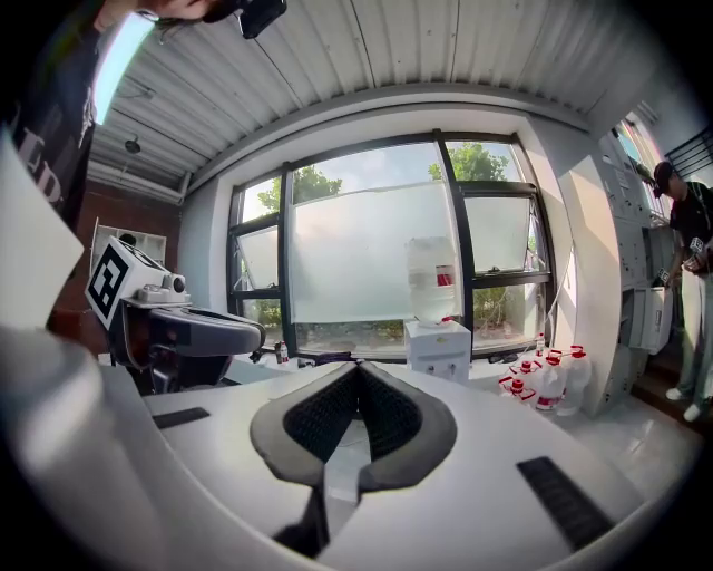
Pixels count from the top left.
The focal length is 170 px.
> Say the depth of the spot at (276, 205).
around 1.8 m
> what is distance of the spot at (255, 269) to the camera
around 1.9 m
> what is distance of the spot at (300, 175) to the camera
around 1.7 m
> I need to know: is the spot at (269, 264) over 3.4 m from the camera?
nope
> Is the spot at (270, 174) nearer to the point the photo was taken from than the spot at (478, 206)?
nope
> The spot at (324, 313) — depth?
around 1.7 m
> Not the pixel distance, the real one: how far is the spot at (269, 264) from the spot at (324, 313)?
around 0.9 m
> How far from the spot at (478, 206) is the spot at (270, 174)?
around 2.4 m
